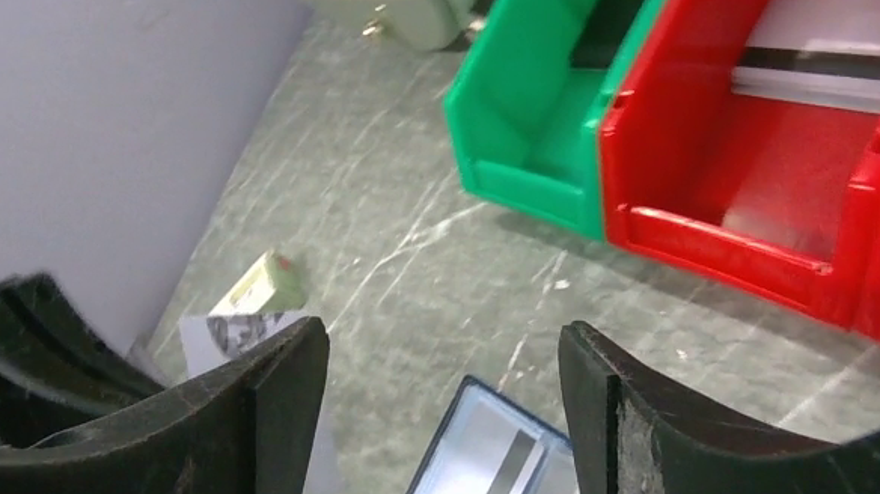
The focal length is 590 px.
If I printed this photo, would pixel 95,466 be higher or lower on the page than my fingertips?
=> lower
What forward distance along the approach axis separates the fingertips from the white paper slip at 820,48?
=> 19.0 centimetres
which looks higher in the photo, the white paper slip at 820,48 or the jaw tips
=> the white paper slip at 820,48
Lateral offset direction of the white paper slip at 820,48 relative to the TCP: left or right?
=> right
